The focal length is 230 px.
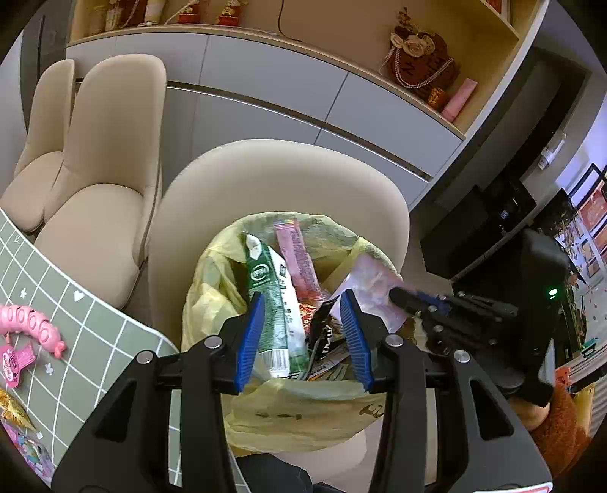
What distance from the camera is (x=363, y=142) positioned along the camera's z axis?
643mm

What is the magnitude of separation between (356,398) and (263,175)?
0.23m

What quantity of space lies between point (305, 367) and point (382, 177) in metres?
0.26

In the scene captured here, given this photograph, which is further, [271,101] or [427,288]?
[427,288]

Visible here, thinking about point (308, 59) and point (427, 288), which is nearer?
point (308, 59)

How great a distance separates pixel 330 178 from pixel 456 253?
155.3 cm

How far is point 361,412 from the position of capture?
160 millimetres

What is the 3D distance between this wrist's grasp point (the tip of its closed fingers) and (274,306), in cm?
8.2

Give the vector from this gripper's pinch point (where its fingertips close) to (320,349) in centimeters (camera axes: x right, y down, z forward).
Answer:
(1.9, 7.3, 8.5)

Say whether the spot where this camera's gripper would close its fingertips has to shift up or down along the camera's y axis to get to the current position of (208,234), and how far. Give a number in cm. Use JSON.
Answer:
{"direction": "up", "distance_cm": 4.2}

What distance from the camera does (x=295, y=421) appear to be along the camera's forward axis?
15.8cm

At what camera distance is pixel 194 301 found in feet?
0.53

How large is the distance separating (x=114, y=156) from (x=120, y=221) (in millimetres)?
213

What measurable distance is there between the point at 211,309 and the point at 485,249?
179.2 cm

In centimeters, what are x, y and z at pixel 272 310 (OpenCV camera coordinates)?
(-2.6, 6.2, 20.3)

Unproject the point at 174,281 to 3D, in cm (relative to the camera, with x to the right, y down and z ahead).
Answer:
(-14.9, 4.7, 24.2)

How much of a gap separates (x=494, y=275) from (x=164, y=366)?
6.245 feet

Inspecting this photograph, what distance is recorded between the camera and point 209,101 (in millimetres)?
585

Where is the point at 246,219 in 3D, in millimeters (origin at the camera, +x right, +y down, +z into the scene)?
(-57, -24, 238)

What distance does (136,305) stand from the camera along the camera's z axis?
26.63 inches

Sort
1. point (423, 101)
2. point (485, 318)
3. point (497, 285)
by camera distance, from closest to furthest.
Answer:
point (485, 318)
point (423, 101)
point (497, 285)

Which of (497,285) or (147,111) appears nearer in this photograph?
(147,111)

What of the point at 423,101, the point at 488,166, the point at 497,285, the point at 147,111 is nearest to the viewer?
the point at 147,111

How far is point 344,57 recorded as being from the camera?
649 millimetres

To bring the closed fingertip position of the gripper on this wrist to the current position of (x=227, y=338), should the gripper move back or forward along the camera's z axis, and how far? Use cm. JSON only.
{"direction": "back", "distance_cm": 4.9}

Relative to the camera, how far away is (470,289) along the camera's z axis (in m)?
1.44

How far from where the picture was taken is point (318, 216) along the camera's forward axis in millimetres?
284
